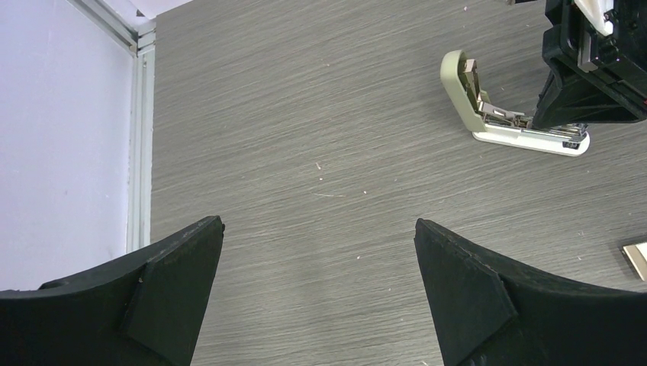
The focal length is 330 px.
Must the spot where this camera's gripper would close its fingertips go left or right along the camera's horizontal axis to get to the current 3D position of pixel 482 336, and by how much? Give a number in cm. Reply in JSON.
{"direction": "right", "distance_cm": 4.6}

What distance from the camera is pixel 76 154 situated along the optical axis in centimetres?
46.0

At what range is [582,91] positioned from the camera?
240 millimetres

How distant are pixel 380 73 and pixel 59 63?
1.500 feet

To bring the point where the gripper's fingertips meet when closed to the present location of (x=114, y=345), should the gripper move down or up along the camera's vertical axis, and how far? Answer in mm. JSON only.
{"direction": "down", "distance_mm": 18}

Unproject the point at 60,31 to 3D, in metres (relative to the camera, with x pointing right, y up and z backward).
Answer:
(-0.391, 0.227, -0.485)

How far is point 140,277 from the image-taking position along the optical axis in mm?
82

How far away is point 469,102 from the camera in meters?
0.300

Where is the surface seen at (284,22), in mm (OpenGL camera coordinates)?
(-59, 241, -490)

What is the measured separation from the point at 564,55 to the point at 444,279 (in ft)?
0.584

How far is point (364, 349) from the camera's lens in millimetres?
324

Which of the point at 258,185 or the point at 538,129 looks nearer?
the point at 538,129

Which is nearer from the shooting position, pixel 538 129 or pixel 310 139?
pixel 538 129

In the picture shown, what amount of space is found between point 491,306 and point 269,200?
34.0 cm

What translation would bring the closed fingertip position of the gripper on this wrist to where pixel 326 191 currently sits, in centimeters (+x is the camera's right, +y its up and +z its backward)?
(0.6, 1.0, -23.8)

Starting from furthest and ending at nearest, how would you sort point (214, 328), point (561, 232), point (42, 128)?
point (42, 128) → point (214, 328) → point (561, 232)

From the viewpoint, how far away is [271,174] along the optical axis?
0.415m

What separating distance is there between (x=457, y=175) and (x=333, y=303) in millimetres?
188

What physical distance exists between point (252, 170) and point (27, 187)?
0.864 ft

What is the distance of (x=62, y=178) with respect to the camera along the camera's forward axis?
43.1 centimetres

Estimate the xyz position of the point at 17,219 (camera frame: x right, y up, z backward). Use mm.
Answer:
(-346, -41, -368)

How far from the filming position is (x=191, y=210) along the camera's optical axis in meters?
0.432

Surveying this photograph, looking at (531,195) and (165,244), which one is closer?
(165,244)

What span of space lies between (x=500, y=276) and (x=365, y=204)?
290mm

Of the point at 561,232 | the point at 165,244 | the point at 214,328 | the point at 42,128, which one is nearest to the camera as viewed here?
the point at 165,244

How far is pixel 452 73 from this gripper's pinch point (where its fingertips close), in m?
0.197

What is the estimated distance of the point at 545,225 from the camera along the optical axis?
12.35 inches
